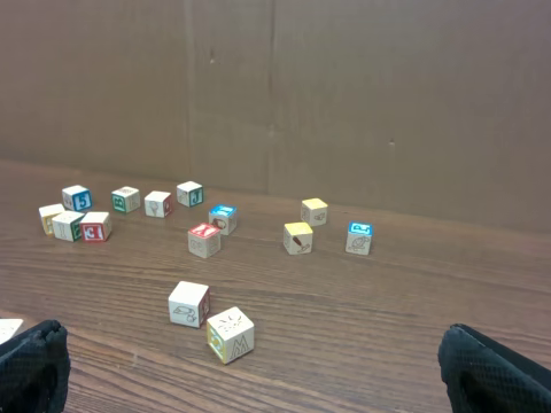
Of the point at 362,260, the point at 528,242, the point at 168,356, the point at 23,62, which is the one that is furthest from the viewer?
the point at 23,62

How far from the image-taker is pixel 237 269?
1.461 feet

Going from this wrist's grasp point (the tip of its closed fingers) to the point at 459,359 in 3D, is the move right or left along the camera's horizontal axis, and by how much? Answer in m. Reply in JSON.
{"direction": "right", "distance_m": 0.047}

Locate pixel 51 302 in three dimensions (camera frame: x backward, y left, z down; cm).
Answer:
(-37.6, 23.3, 9.9)

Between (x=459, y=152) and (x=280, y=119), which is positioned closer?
(x=459, y=152)

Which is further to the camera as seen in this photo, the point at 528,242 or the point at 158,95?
the point at 158,95

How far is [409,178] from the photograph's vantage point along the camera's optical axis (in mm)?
583

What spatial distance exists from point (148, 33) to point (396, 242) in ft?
1.673

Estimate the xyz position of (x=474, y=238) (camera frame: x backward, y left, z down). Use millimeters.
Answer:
(-540, -284, 45)

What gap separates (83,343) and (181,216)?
0.262 meters

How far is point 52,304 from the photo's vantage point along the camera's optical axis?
1.223 ft

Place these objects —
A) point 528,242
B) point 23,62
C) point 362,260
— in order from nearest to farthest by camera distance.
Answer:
point 362,260
point 528,242
point 23,62

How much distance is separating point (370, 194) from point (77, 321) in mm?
450

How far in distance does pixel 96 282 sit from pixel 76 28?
1.600 ft

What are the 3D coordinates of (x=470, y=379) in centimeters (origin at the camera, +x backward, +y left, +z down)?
(-8.4, -4.3, 3.9)

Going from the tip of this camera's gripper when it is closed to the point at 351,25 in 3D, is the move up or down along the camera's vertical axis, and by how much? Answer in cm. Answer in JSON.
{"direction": "up", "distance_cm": 28.6}

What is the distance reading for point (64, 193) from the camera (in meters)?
0.556

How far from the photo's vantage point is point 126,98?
2.177 feet

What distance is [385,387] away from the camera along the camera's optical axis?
1.002ft

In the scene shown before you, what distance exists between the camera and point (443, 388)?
1.009 feet

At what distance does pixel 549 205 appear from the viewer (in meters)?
0.545

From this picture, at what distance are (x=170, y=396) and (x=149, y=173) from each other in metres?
0.503

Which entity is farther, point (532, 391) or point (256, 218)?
point (256, 218)

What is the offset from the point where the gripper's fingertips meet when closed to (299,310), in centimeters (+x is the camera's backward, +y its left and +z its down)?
(-29.0, -2.7, 7.2)

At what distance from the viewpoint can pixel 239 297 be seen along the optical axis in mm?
399

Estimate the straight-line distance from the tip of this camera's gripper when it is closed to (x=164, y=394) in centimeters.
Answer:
23.9

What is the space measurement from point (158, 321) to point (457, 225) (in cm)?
45.4
